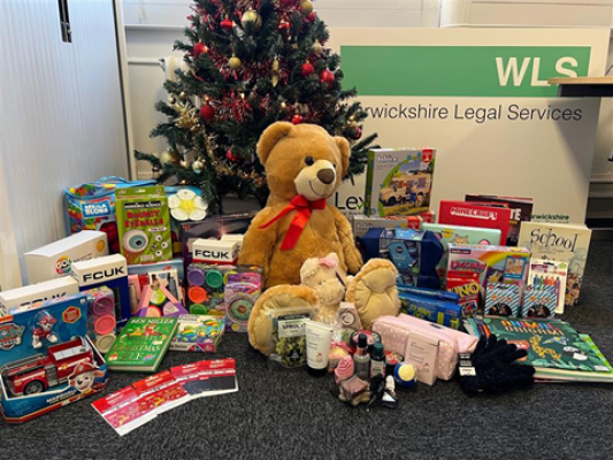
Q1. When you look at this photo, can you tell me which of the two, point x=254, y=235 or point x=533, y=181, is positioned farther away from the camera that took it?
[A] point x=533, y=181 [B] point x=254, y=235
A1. A

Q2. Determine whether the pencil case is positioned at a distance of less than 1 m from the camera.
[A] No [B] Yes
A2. A

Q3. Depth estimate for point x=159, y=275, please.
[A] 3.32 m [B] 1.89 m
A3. B

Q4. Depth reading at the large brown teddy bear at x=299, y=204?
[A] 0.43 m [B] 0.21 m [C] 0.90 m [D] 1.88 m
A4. D

